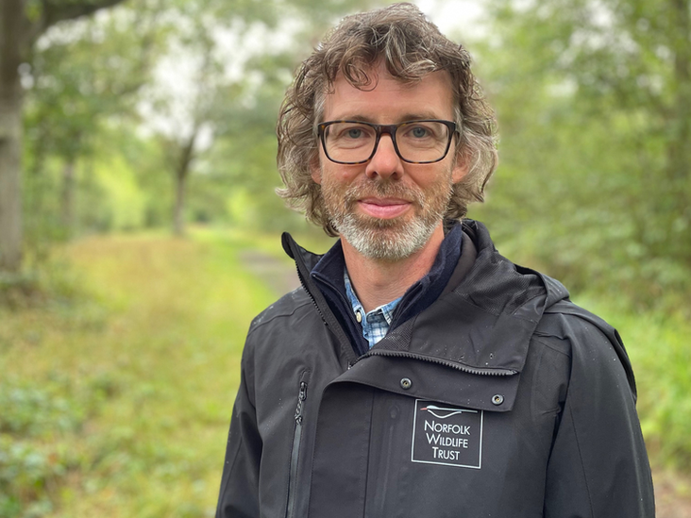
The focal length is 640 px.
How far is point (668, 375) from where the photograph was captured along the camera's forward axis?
5.50 meters

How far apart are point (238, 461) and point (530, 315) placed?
104 centimetres

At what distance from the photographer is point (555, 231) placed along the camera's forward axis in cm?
878

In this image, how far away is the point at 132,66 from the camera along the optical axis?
55.8 ft

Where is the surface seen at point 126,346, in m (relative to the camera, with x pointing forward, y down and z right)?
(7.87, 1.09, -2.71)

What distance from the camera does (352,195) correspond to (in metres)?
1.80

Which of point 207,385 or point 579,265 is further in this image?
point 579,265

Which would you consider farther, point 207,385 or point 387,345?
point 207,385

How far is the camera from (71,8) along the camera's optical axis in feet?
29.1

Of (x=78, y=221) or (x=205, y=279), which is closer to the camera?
(x=205, y=279)

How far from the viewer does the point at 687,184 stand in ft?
25.0

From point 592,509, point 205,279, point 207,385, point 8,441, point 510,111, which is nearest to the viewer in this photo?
point 592,509

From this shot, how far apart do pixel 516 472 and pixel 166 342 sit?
756cm

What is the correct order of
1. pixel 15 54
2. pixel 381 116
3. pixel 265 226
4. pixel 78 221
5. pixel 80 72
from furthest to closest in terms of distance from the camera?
pixel 265 226 → pixel 78 221 → pixel 80 72 → pixel 15 54 → pixel 381 116

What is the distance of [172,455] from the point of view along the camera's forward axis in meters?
5.12

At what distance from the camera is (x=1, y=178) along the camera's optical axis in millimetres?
8510

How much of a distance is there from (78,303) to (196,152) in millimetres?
22655

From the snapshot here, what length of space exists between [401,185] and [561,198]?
845 centimetres

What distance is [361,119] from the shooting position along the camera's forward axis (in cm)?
178

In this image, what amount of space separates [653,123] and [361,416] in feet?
26.7

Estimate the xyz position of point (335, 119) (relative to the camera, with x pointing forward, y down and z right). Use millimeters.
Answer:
(1839, -404, -29)

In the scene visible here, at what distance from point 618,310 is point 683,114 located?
245 centimetres

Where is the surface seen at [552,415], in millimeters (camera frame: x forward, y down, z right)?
(1433, 353, 467)
